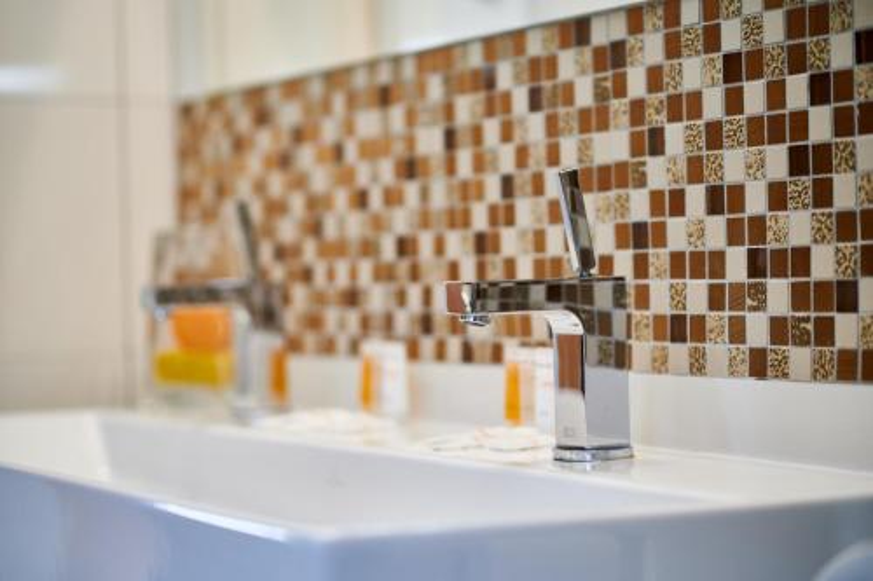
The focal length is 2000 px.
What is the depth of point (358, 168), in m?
1.610
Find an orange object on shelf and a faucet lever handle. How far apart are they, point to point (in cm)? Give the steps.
Orange object on shelf: at (203, 328), depth ≈ 167.8 cm
Faucet lever handle: at (577, 224), depth ≈ 125.4 cm
Gap across the image ≈ 29.4 cm
Depth gap = 167.8 - 125.4 = 42.4 cm
Straight-line distance = √(gap across the image² + depth gap²) = √(29.4² + 42.4²) = 51.6 cm
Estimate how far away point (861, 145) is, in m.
1.216
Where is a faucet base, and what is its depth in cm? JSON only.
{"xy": [594, 454], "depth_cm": 125.1}
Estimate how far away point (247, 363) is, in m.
1.602
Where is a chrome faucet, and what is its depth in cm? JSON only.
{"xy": [571, 339], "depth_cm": 125.8}
